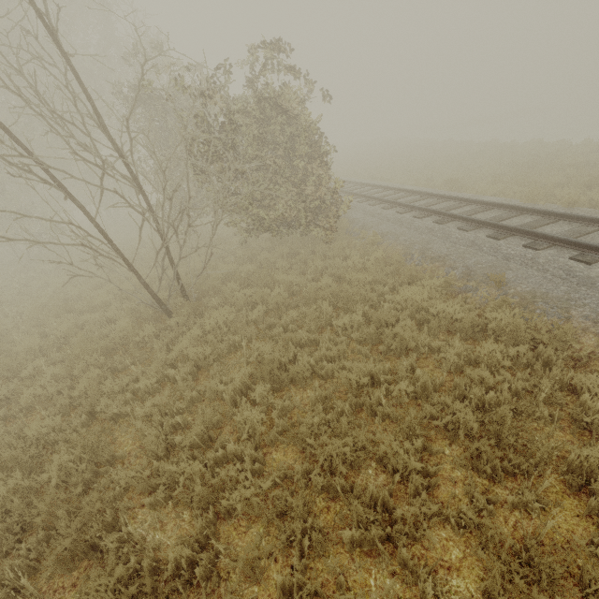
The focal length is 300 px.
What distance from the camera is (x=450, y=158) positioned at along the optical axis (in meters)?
21.1

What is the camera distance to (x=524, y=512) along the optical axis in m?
3.18

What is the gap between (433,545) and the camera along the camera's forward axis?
307 cm

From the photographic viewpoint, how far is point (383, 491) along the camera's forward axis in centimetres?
324

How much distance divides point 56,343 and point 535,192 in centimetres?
1511

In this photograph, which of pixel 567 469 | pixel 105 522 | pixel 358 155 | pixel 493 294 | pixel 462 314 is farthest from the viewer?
pixel 358 155

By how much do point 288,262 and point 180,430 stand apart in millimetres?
6016

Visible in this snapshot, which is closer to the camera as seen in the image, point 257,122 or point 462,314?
point 462,314

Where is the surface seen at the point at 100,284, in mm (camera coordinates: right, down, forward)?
(-7144, -521, 10758)

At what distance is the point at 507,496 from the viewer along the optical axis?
10.4ft

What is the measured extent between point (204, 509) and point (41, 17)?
7.88m

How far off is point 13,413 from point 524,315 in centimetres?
984

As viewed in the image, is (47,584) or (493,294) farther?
(493,294)

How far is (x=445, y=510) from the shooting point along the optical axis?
313 centimetres

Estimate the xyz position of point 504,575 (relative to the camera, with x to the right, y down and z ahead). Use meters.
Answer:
(1.85, 2.50, 2.71)

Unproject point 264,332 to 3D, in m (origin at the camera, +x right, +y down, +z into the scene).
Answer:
(-0.79, 0.75, 6.76)

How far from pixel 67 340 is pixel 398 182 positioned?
55.9 ft

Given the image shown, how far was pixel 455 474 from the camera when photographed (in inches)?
143

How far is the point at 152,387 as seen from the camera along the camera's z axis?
5.83 m

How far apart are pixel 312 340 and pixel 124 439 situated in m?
3.70

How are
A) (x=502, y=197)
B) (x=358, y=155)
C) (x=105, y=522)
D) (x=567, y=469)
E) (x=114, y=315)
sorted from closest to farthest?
(x=567, y=469)
(x=105, y=522)
(x=114, y=315)
(x=502, y=197)
(x=358, y=155)

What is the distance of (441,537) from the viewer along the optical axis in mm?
3111

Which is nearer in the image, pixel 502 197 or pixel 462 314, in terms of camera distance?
pixel 462 314
